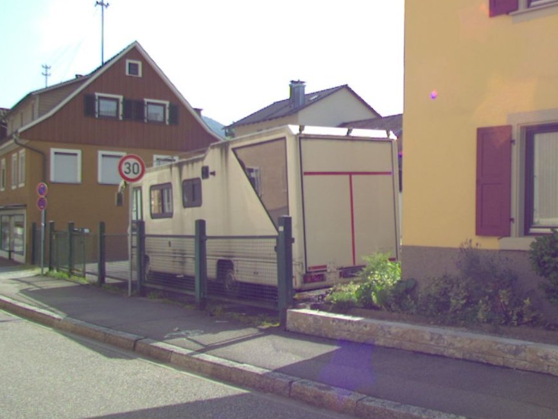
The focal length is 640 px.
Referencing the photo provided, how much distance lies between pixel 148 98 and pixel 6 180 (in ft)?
26.7

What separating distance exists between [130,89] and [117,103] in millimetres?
845

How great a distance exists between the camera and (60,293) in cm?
1563

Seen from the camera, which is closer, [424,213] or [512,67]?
[512,67]

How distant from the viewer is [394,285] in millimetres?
8769

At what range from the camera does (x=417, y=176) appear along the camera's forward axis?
8.77 m

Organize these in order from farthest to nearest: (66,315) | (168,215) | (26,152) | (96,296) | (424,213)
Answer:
(26,152) > (168,215) > (96,296) > (66,315) > (424,213)

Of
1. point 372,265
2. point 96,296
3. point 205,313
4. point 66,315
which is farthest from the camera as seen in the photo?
point 96,296

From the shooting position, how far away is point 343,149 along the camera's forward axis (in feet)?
37.8

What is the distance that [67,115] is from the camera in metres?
28.5

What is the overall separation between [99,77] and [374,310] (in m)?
23.3

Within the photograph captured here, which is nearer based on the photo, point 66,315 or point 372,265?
point 372,265

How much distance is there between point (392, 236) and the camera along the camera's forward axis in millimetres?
12079

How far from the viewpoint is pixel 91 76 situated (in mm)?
31294

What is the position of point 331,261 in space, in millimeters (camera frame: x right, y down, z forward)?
(938, 890, 11288)

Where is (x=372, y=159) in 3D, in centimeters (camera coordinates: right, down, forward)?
(175, -92, 1186)

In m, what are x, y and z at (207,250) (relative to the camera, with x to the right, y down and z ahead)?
(-1.23, 0.71, 11.54)

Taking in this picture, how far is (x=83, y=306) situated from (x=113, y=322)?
2.33 meters

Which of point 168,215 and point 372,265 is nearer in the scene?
point 372,265

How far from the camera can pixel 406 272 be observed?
29.1 ft

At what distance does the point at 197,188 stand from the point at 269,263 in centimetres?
345

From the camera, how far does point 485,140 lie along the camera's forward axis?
7.89m

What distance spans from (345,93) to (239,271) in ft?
120
